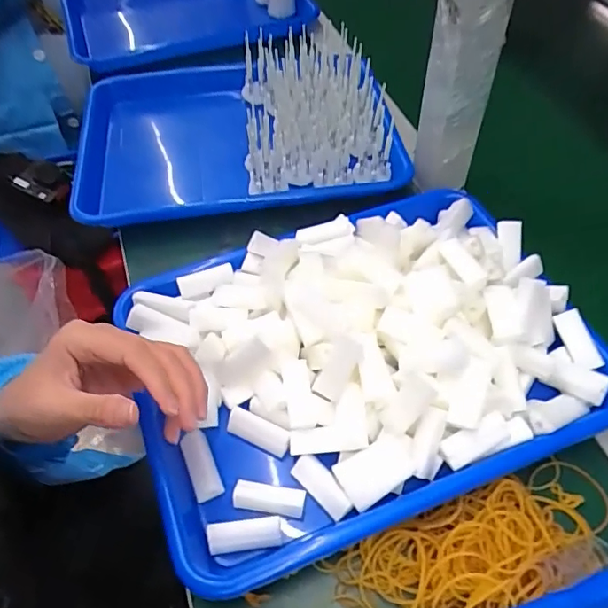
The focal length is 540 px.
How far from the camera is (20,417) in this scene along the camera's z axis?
30.0cm

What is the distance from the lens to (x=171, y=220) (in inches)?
20.47

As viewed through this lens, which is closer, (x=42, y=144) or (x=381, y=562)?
(x=381, y=562)

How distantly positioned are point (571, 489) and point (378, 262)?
20.6 centimetres

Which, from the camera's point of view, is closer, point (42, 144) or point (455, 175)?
point (455, 175)

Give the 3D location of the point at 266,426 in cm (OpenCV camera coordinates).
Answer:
(-2.6, 8.5, 37.8)

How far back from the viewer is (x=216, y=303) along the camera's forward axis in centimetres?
43.2

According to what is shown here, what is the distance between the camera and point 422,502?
1.105 ft

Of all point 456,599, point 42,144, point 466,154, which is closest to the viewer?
point 456,599

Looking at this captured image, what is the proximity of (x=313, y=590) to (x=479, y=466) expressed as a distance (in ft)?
0.430

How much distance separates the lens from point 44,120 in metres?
1.021

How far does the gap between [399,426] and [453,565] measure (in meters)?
0.089

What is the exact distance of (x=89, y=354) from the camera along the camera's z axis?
310 millimetres

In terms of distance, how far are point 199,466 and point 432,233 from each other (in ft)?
0.816

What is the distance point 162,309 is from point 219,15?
0.585 metres

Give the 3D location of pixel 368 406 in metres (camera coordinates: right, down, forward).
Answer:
(0.045, 0.072, 0.380)

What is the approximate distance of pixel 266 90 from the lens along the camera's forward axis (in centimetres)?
61.4

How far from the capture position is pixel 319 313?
399 millimetres

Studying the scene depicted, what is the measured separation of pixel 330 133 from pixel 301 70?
79 millimetres

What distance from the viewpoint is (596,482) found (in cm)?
37.1

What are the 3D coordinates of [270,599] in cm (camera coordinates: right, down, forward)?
(-2.1, 18.3, 33.7)

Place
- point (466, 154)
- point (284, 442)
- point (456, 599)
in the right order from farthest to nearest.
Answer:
point (466, 154)
point (284, 442)
point (456, 599)

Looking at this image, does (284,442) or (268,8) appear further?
(268,8)
